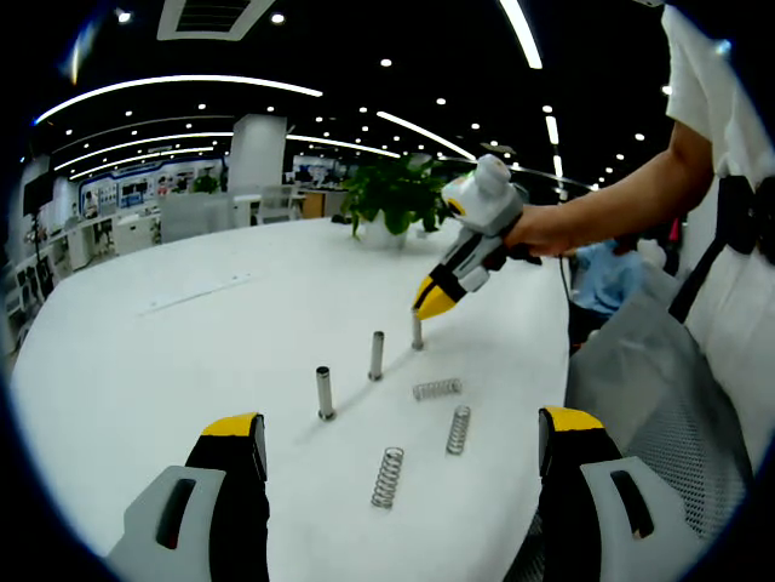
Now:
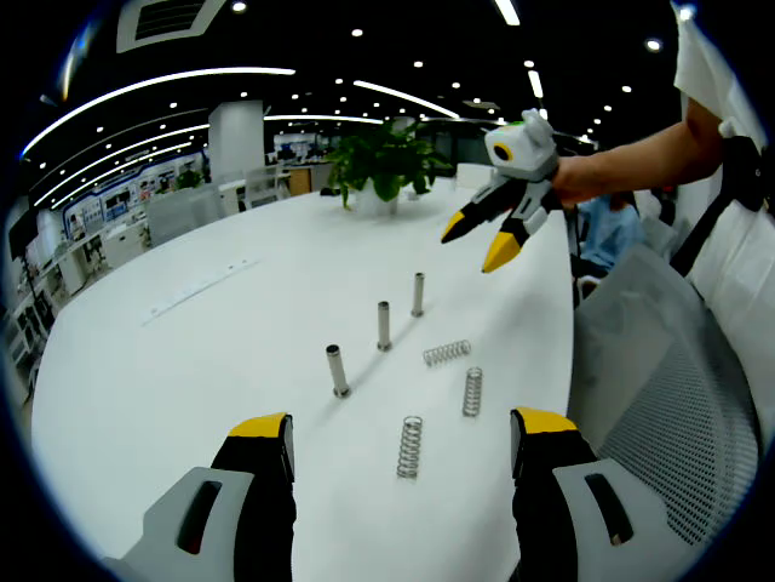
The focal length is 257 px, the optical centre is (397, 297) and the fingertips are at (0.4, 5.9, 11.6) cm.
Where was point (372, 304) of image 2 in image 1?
[368, 333]
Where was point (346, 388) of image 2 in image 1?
[332, 412]
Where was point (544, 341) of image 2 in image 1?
[536, 386]
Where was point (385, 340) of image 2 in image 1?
[377, 370]
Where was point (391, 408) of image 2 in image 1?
[374, 437]
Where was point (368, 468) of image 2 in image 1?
[345, 493]
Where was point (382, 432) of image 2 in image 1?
[361, 459]
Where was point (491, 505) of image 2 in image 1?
[466, 542]
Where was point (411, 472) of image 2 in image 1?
[386, 502]
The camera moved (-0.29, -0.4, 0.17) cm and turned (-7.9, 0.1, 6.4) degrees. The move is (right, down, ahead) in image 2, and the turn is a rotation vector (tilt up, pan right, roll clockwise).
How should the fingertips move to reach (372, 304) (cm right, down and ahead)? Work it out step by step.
Same point in image 1: (368, 333)
Lens distortion: small
With the camera's turn undone = (368, 333) rotated by (7.9, -0.1, -6.4) degrees = (370, 300)
Shift in y = 300 - 304 = -4 px, too small to triangulate
Depth ≈ 36.0 cm
Right of the camera = (x - centre x) * depth / focal length = (372 - 397) * 36.0 / 257 = -3.5 cm
Down from the camera = (y - centre y) * depth / focal length = (304 - 297) * 36.0 / 257 = 1.0 cm
Offset = (right, down, depth) - fingertips = (-3.5, 1.0, 36.0) - (0.4, 5.9, 11.6) = (-3.9, -4.9, 24.4) cm
Between the fingers? no
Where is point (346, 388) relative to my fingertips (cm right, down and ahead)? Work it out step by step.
Same point in image 1: (332, 412)
Lens distortion: too large to triangulate
Depth ≈ 22.9 cm
Right of the camera ≈ -4.8 cm
Down from the camera ≈ 8.6 cm
Offset = (right, down, depth) - fingertips = (-4.8, 8.6, 22.9) - (0.4, 5.9, 11.6) = (-5.2, 2.7, 11.3) cm
Between the fingers? no
